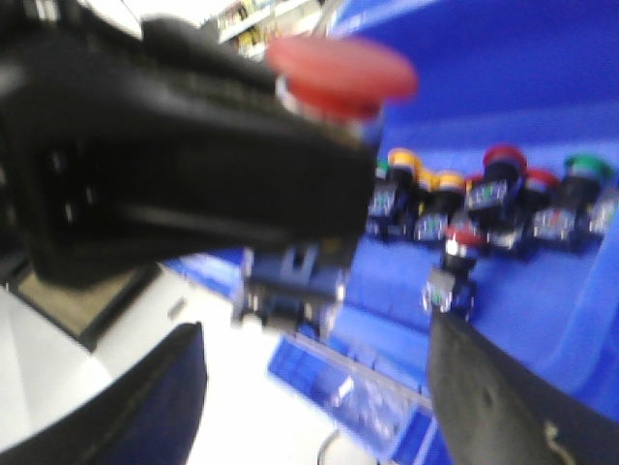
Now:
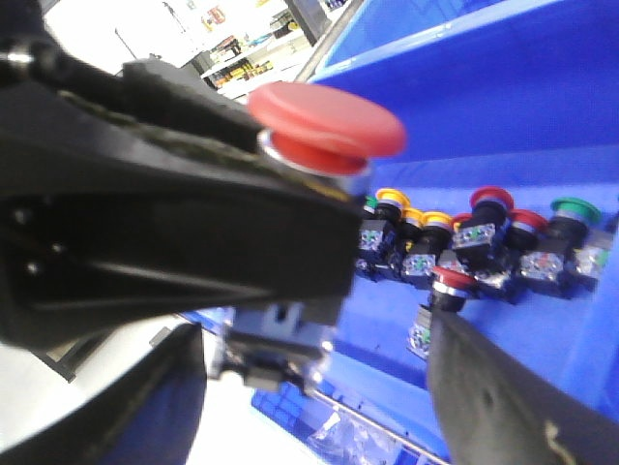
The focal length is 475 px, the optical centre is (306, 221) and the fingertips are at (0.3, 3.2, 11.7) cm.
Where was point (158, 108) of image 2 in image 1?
[178, 62]
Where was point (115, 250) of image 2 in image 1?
[143, 194]
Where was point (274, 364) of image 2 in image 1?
[291, 309]
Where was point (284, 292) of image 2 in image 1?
[299, 233]
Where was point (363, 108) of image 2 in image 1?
[375, 56]
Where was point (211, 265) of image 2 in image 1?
[228, 207]
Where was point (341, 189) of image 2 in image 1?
[354, 136]
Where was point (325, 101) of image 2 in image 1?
[338, 50]
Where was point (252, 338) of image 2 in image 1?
[271, 283]
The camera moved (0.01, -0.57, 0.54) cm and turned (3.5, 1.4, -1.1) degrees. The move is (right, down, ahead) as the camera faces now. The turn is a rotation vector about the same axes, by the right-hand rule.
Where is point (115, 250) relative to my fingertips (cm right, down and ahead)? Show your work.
Match in image 1: (143, 194)
Lens distortion: small
Corrected for the turn = (143, 194) rotated by (-3.5, -1.4, 1.1) degrees = (130, 220)
Shift in y = 220 - 250 = -30 px
Pixels from centre = 220 - 221 = -1 px
Depth = (focal length × move down - pixels from centre × move ahead) / shift = (475 × (-0.57) - (-1) × 0.54) / (-30) = (-270.75 - (-0.54)) / (-30) = -270.21 / (-30) = 9.0 cm
Right of the camera = (x - centre x) × depth / focal length = (115 - 306) × 9.0 / 475 = -3.6 cm
Down from the camera = (y - centre y) × depth / focal length = (250 - 221) × 9.0 / 475 = 0.5 cm
From the fingertips = (right, down, depth) - fingertips = (-3.6, 0.5, 9.0) - (0.3, 3.2, 11.7) = (-3.9, -2.7, -2.7) cm
Between the fingers? no
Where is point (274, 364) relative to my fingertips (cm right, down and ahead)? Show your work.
Match in image 1: (291, 309)
Lens distortion: small
Corrected for the turn = (291, 309) rotated by (-3.5, -1.4, 1.1) degrees = (277, 339)
Shift in y = 339 - 364 = -25 px
Pixels from centre = 339 - 221 = 118 px
Depth = (focal length × move down - pixels from centre × move ahead) / shift = (475 × (-0.57) - 118 × 0.54) / (-25) = (-270.75 - 63.72) / (-25) = -334.47 / (-25) = 13.4 cm
Right of the camera = (x - centre x) × depth / focal length = (274 - 306) × 13.4 / 475 = -0.9 cm
Down from the camera = (y - centre y) × depth / focal length = (364 - 221) × 13.4 / 475 = 4.0 cm
From the fingertips = (right, down, depth) - fingertips = (-0.9, 4.0, 13.4) - (0.3, 3.2, 11.7) = (-1.2, 0.8, 1.7) cm
Between the fingers? maybe
